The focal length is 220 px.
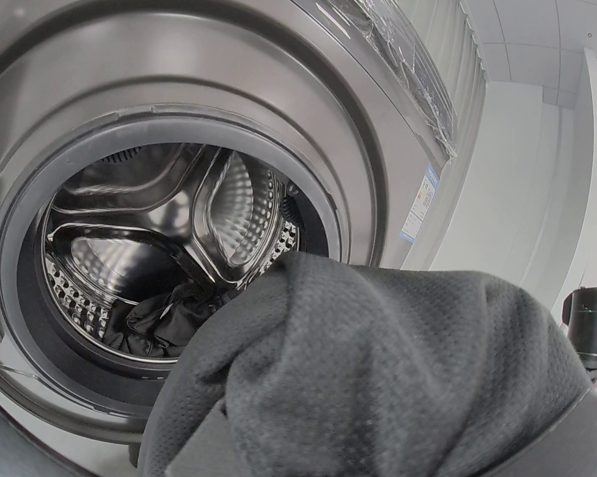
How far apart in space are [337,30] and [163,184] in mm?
358

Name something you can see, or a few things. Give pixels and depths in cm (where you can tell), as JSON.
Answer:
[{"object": "cloth", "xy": [384, 381]}, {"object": "drum", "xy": [157, 237], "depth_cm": 37.7}]

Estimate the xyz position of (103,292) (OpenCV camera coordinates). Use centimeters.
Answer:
(-41.4, 12.4, 35.9)

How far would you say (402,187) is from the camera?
0.253 metres

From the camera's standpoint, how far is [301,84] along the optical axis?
14.1 cm

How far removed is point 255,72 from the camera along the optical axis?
12.1 cm

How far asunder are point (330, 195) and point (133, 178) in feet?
1.148

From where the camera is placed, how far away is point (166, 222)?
374mm

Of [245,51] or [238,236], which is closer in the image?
[245,51]

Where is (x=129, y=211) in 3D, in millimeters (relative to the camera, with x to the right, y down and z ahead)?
(-303, -46, 326)

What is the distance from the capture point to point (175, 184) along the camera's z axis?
35.3 centimetres

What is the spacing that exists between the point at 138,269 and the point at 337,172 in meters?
0.440

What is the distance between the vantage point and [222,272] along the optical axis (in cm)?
49.8

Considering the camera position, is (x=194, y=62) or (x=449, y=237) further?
(x=449, y=237)

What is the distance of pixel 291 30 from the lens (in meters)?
0.110

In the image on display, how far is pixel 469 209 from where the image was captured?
185.6 centimetres

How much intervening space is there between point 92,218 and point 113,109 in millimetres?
345
